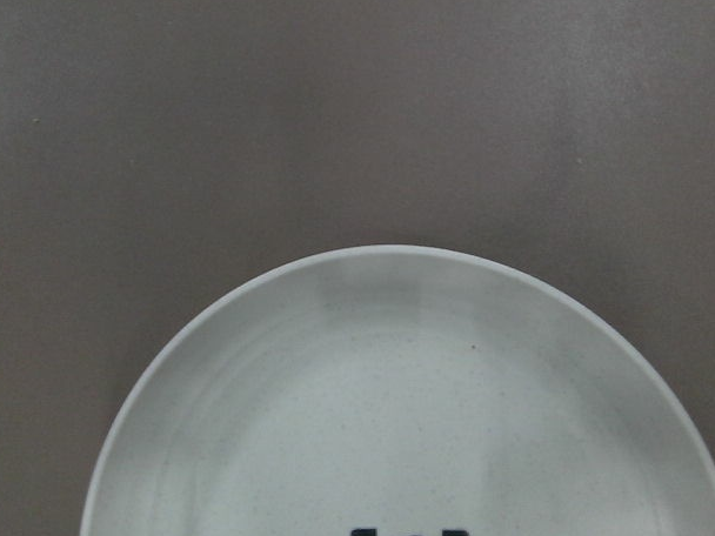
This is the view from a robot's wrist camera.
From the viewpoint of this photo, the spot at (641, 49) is 21 cm away.
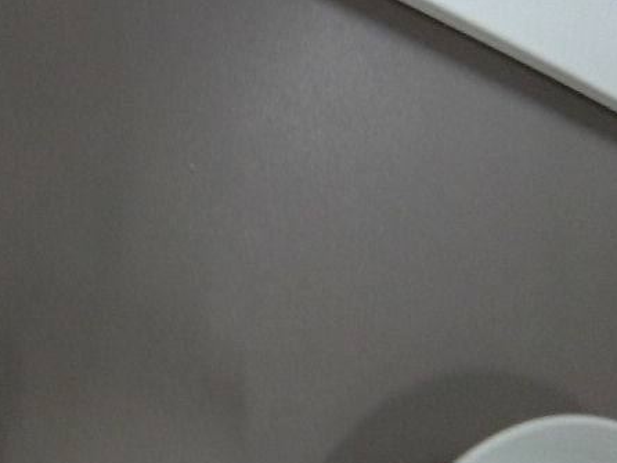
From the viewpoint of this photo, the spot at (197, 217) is 22 cm away.
